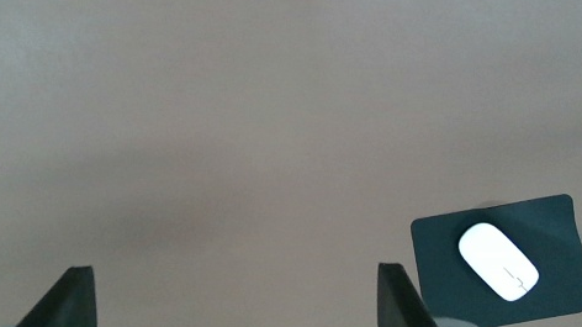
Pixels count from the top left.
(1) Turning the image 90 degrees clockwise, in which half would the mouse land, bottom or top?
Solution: Bottom
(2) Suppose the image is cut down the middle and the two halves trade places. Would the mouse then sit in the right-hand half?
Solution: No
